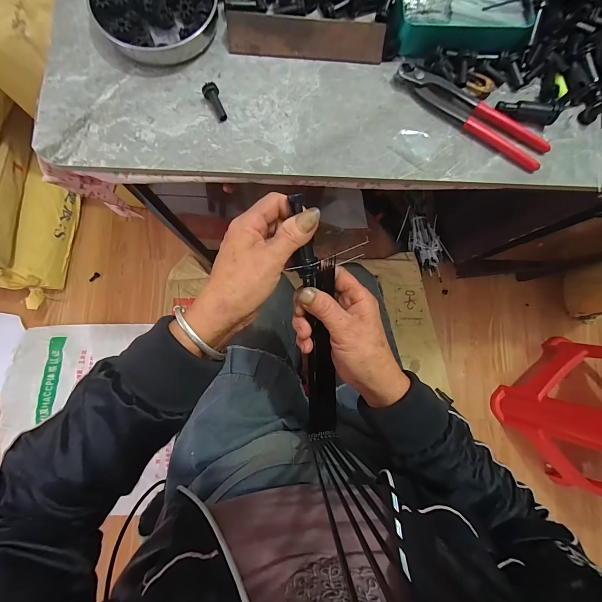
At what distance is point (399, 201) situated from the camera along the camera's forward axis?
109.9 cm

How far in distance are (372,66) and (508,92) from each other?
17.1 centimetres

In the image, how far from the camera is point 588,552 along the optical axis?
3.735ft

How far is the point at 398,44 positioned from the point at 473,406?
115.4 centimetres

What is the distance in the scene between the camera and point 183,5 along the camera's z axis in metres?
0.345

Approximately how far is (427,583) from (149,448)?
0.692 ft

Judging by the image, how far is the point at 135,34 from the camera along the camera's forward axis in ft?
1.095

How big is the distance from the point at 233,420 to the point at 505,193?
0.838 metres

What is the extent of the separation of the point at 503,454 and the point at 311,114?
1310 millimetres

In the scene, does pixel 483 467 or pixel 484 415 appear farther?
pixel 484 415

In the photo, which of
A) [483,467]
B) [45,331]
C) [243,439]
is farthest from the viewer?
[45,331]

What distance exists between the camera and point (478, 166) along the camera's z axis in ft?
1.140

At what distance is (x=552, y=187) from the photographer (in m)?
0.359

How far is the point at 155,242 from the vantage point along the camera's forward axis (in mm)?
1108

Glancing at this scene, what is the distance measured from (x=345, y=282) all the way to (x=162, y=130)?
27.3 centimetres

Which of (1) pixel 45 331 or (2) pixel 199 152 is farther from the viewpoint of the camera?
(1) pixel 45 331

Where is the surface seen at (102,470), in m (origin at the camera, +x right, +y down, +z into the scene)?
(-0.140, 0.120, 0.209)

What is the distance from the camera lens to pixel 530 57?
35.4 cm

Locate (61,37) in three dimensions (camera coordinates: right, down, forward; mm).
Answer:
(-282, -311, 348)

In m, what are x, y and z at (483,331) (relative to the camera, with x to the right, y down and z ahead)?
(0.699, 0.117, 1.132)

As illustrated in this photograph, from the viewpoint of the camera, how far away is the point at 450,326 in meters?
1.124

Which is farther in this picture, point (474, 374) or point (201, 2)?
point (474, 374)

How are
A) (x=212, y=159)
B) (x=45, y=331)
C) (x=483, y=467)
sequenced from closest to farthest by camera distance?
(x=483, y=467) → (x=212, y=159) → (x=45, y=331)
